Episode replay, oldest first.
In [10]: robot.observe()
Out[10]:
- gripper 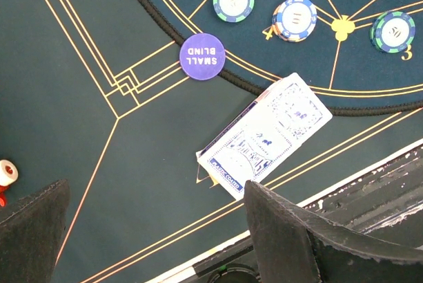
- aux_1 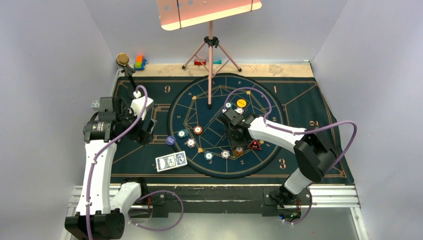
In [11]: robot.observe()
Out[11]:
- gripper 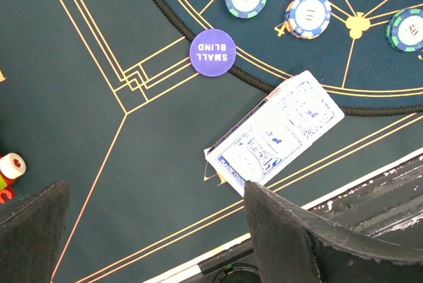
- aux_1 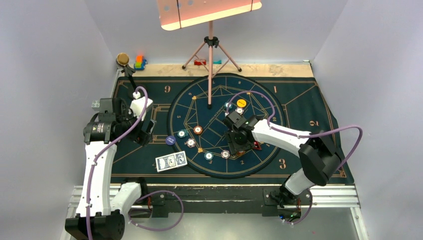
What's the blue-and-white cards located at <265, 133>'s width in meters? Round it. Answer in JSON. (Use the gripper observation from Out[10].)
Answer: {"result_m": 0.07}
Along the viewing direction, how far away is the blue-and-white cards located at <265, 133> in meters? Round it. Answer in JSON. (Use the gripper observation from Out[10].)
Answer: {"result_m": 0.31}
